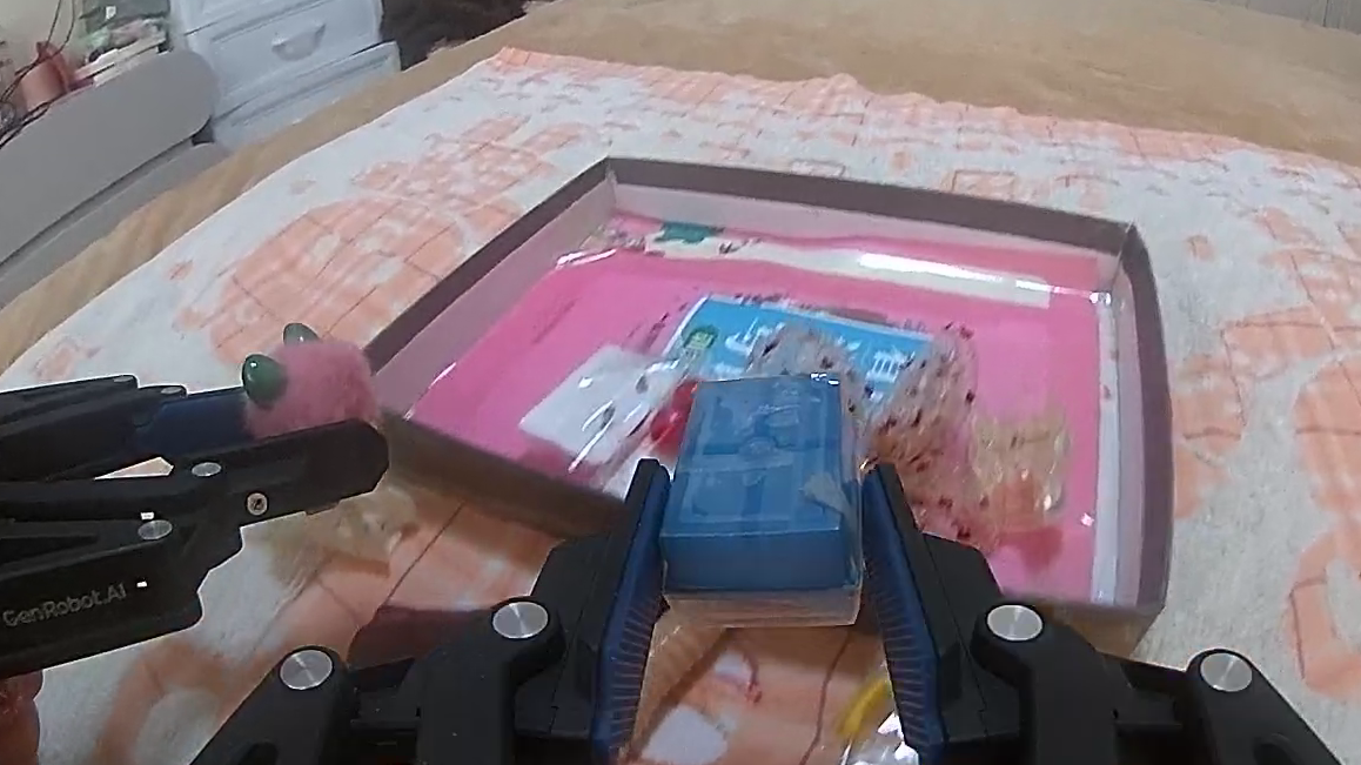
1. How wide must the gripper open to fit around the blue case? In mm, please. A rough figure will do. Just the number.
30
